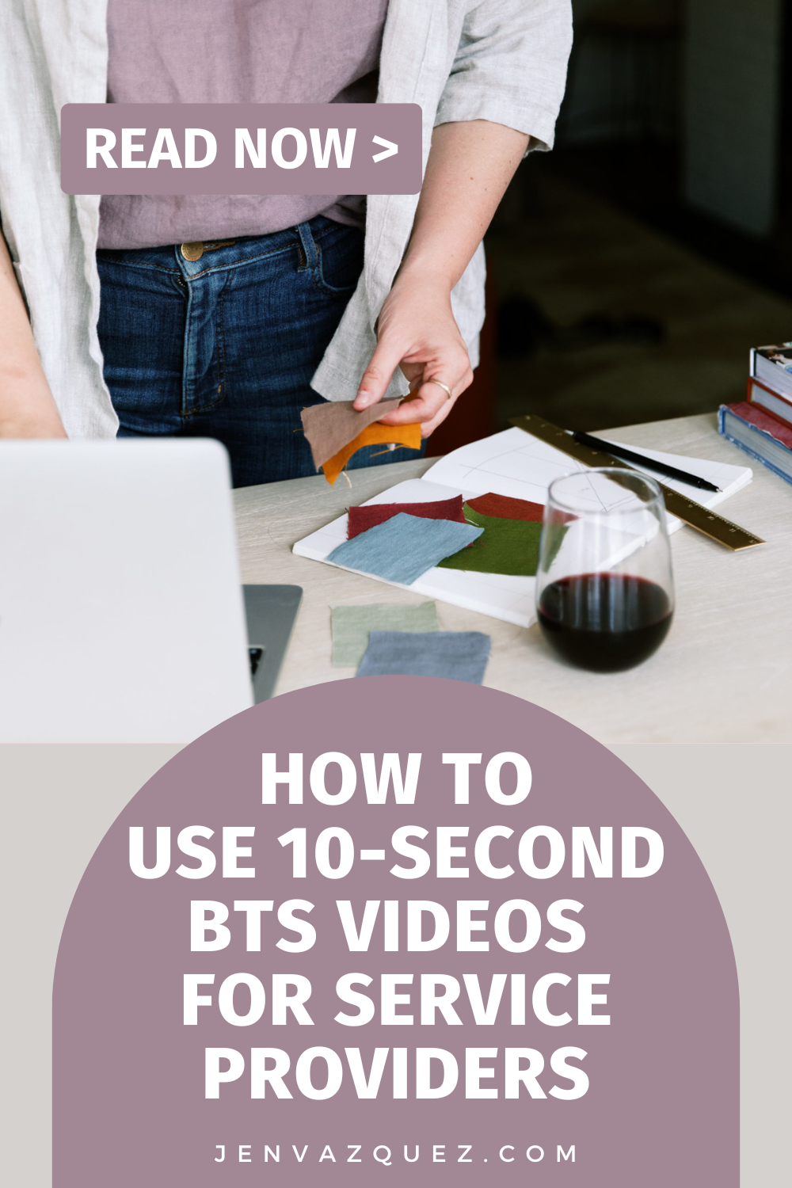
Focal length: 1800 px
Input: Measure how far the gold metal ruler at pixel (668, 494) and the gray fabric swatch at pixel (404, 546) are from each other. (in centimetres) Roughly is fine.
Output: Around 19 centimetres.
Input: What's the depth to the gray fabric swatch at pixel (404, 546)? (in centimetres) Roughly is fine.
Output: I'd estimate 115 centimetres.
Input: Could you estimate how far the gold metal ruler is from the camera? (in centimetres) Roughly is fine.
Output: I'd say 121 centimetres.
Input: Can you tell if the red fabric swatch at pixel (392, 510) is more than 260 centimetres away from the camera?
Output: No.
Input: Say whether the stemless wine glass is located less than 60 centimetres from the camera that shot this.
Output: No.
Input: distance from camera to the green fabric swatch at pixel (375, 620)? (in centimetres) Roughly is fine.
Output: I'd estimate 109 centimetres.
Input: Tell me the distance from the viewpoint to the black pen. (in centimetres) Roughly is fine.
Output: Somewhere near 124 centimetres.
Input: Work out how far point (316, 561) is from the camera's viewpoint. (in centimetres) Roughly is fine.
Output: The camera is 116 centimetres from point (316, 561).
